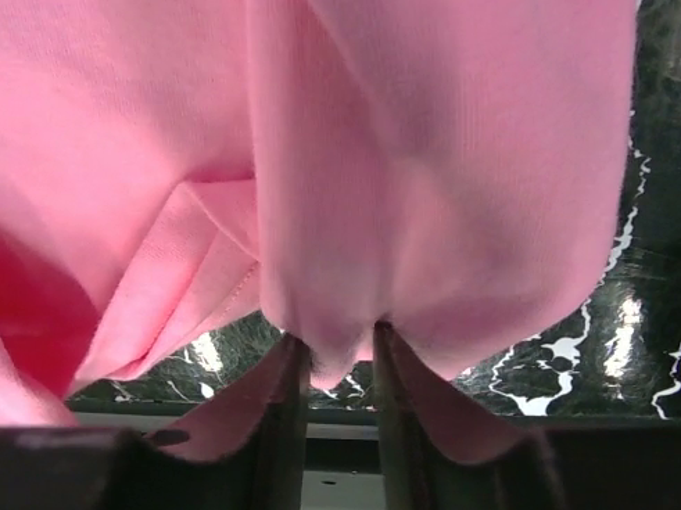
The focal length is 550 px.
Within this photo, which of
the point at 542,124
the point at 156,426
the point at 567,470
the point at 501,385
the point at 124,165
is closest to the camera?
the point at 567,470

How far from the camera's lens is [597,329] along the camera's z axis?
139 mm

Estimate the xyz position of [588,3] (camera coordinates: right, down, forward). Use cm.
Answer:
(3.9, -3.9, 8.4)

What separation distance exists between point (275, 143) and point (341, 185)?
15mm

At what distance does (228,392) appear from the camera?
0.097 metres

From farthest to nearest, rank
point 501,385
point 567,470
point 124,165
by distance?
point 501,385, point 124,165, point 567,470

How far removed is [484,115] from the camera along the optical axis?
0.095 meters

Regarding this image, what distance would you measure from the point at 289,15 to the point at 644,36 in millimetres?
60

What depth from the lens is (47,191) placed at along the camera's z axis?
0.128 metres

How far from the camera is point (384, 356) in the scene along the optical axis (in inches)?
4.61

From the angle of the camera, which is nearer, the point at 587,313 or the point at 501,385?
the point at 587,313

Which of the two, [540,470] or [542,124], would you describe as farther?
[542,124]

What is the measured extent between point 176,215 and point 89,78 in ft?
0.108

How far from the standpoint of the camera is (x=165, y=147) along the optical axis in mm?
114

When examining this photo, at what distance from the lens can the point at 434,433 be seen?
75 mm

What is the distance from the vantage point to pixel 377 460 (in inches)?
8.01

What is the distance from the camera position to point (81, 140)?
11.6 centimetres

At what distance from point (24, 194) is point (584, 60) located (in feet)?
0.405

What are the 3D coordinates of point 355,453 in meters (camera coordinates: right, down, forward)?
(0.006, 0.075, 0.202)

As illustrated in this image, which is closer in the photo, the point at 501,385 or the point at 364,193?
the point at 364,193

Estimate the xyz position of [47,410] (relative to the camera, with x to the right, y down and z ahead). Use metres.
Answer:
(-0.073, 0.039, 0.135)

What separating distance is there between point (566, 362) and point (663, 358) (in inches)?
0.98
